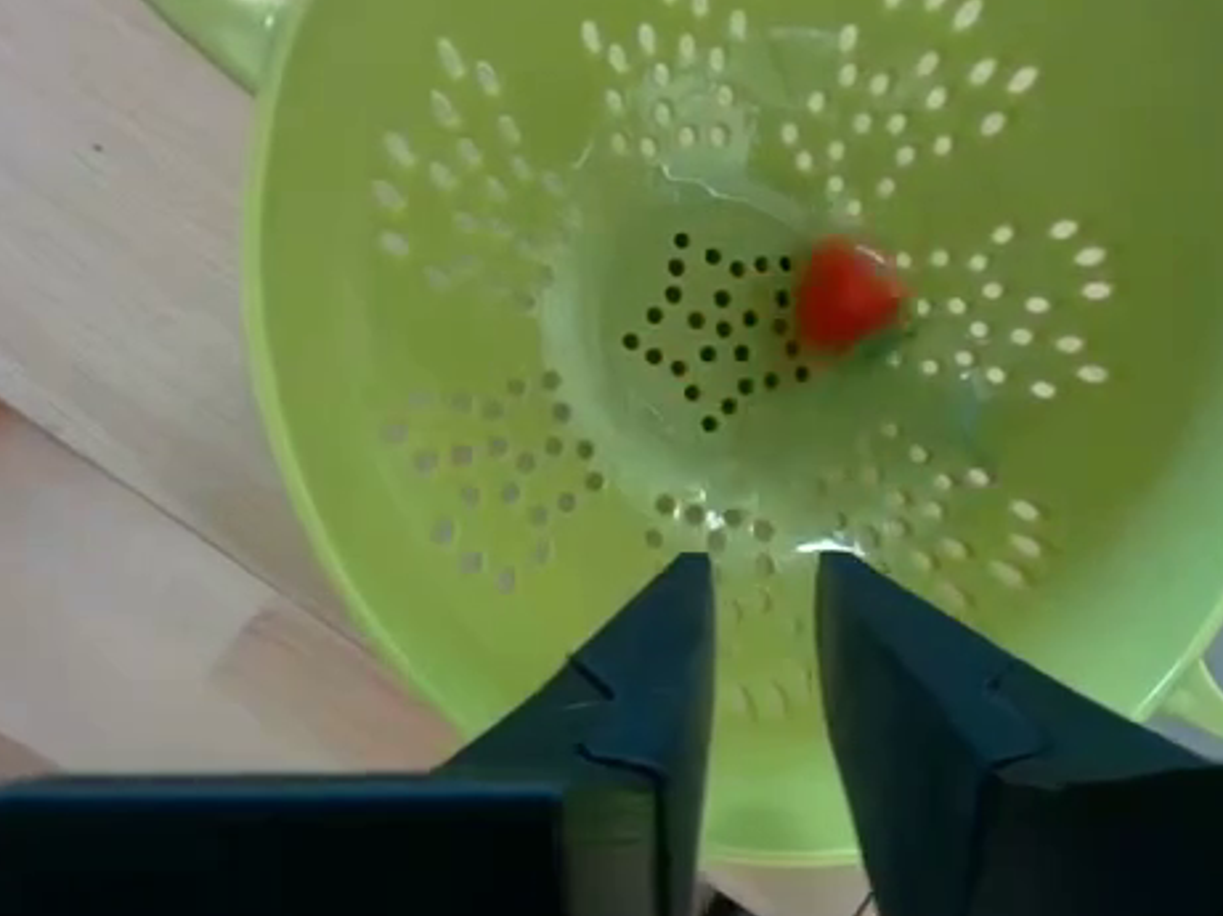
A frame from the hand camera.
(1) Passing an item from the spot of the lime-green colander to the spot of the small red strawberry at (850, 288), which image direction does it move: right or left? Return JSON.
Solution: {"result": "right"}
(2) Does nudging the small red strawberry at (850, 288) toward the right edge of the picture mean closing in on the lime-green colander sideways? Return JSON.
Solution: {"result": "no"}
